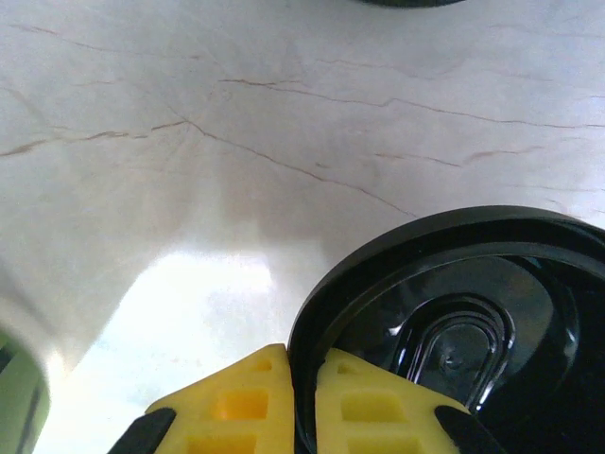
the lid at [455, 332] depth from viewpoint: 9.4 cm.
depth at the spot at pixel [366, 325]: 9.2 cm.
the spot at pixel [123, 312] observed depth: 12.5 cm.
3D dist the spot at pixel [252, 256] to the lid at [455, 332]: 6.6 cm.
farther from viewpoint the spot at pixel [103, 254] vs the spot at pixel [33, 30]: The spot at pixel [103, 254].
